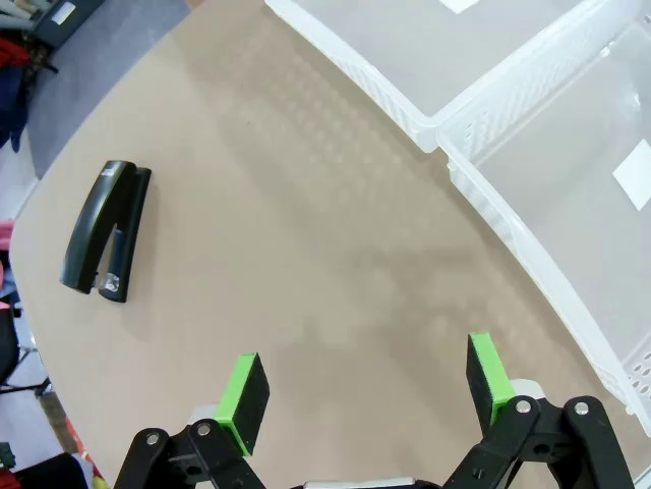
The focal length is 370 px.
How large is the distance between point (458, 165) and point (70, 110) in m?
2.259

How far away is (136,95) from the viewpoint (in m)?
0.318

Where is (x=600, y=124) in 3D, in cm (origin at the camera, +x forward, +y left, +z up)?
(21.3, -20.8, 9.5)

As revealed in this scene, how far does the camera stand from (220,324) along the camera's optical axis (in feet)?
0.887

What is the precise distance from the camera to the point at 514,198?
226mm

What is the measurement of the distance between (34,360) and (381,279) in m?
2.150

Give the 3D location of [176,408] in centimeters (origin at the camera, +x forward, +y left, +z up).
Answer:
(27.4, 12.6, -13.3)

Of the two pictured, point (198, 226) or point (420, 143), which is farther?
point (198, 226)

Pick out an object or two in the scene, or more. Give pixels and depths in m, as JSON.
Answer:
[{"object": "black stapler", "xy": [108, 229], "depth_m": 0.261}]

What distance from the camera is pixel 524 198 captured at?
22.5 cm

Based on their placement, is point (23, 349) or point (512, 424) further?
point (23, 349)

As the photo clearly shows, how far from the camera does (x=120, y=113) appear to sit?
32.1 centimetres

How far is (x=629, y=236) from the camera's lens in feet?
0.663

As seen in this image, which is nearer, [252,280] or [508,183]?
[508,183]

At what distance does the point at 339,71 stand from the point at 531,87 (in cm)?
14.5

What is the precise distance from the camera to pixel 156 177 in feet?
0.980

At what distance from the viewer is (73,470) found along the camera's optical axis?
0.942m

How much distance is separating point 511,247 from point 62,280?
0.331 meters
